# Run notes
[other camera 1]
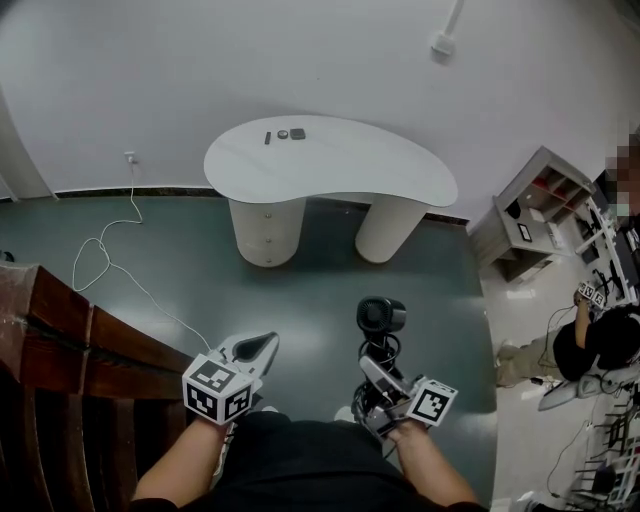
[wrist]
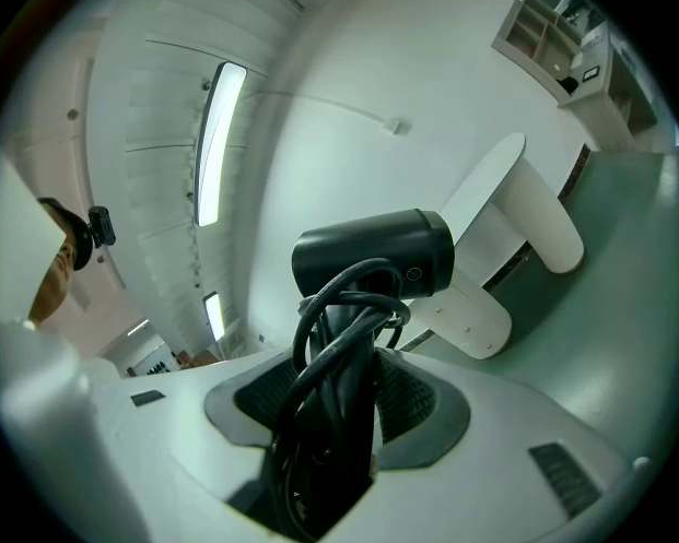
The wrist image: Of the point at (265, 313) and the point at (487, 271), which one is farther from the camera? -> the point at (265, 313)
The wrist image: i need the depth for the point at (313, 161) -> 116.9 cm
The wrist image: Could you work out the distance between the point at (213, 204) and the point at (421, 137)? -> 158.3 cm
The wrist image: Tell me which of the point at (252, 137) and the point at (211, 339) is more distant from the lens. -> the point at (211, 339)
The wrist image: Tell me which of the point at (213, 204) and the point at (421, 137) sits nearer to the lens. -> the point at (421, 137)
